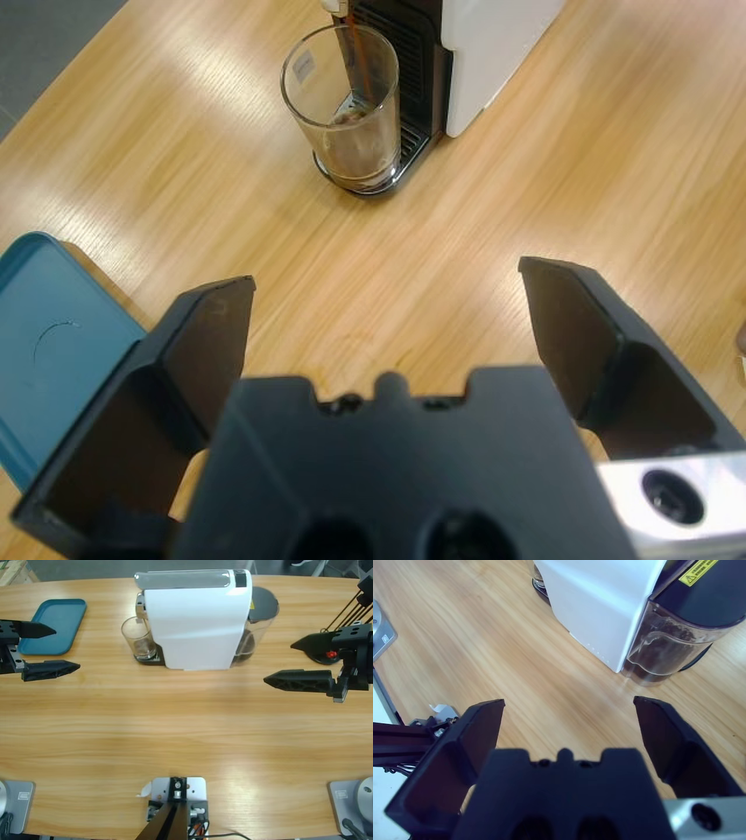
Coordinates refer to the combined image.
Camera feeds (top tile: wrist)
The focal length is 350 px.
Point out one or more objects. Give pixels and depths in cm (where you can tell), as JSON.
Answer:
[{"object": "teal tray", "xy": [54, 337], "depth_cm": 31.7}, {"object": "glass", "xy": [342, 112]}]

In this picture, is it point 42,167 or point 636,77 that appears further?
point 42,167

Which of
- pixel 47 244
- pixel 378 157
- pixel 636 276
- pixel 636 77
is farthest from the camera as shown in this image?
pixel 47 244

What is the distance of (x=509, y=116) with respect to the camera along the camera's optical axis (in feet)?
1.02

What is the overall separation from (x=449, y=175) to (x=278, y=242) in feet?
0.54

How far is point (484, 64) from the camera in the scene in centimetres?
25.0

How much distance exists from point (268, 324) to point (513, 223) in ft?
0.74

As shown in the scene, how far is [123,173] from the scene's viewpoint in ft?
1.12

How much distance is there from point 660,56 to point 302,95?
1.077ft

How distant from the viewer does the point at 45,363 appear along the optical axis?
0.31 m

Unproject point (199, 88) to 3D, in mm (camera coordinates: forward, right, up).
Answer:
(350, -185, 218)

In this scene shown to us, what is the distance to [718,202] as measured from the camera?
279mm

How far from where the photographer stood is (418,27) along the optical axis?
199mm

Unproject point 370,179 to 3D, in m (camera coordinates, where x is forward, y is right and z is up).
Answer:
(0.271, -0.007, 0.097)

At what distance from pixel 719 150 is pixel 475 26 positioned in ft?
0.82

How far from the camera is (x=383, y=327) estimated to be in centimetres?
28.9

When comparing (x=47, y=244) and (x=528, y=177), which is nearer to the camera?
(x=528, y=177)

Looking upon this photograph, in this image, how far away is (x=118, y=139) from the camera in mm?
350
